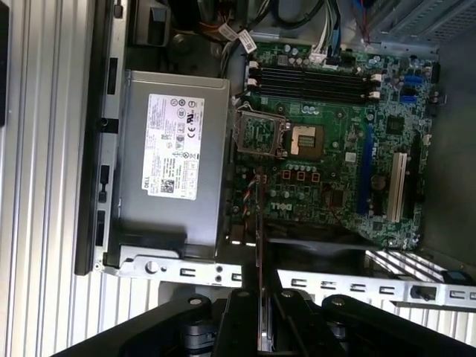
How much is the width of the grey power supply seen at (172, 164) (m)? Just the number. 0.081
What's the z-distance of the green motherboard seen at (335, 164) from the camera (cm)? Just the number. 37.1
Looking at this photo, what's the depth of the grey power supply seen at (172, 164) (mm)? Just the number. 226
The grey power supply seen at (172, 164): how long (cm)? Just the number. 12.0
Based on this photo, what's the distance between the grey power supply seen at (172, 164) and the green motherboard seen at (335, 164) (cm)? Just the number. 22.6
